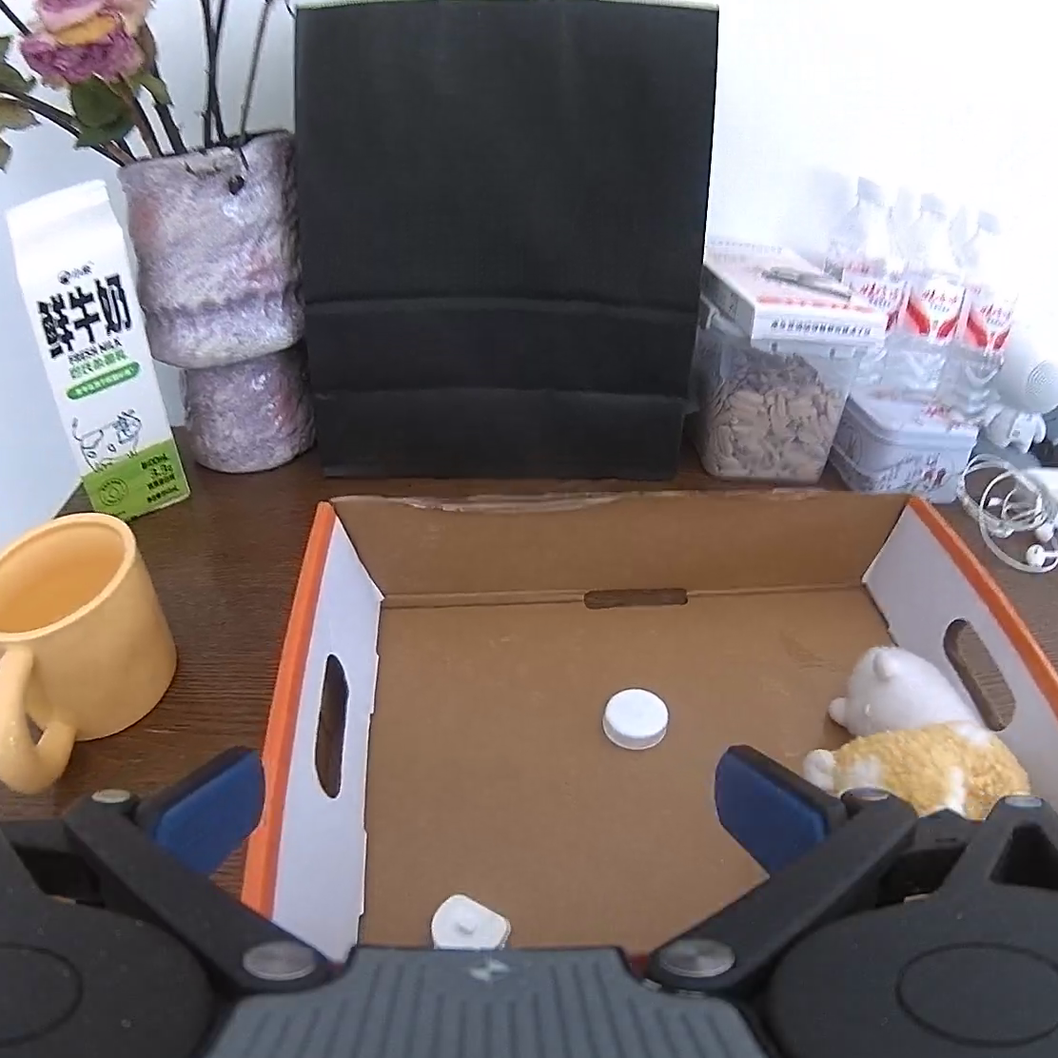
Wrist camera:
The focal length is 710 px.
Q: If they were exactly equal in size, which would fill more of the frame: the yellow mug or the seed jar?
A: the yellow mug
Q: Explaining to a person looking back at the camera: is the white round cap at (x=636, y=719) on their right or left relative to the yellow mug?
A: left
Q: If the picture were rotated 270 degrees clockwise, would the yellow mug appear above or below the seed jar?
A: below
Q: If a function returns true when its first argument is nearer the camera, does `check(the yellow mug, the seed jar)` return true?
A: yes
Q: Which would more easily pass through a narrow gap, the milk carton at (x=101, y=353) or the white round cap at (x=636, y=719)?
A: the white round cap
